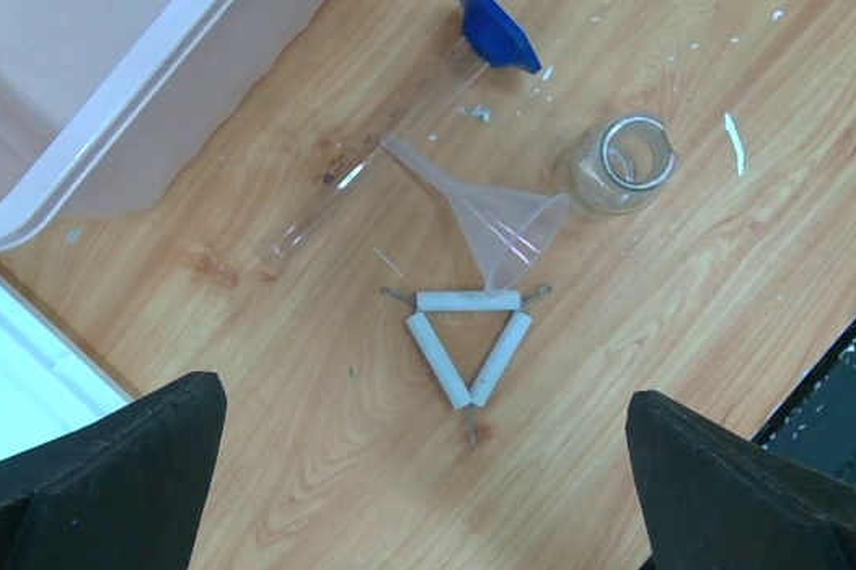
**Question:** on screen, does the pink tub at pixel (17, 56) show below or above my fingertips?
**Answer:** Above

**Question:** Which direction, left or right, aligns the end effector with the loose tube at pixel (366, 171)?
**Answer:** Left

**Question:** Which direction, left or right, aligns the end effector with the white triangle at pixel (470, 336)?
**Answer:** Right

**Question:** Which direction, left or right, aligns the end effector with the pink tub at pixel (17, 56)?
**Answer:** Left

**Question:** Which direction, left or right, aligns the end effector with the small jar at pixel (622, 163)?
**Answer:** Right

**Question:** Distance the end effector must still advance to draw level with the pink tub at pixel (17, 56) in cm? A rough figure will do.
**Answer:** 26 cm

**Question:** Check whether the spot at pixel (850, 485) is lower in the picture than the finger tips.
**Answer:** Yes

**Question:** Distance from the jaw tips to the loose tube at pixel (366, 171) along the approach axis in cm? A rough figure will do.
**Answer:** 22 cm

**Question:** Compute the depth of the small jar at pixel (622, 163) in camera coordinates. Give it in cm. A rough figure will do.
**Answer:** 30 cm

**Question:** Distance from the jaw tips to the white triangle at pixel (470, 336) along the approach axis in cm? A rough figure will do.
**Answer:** 15 cm

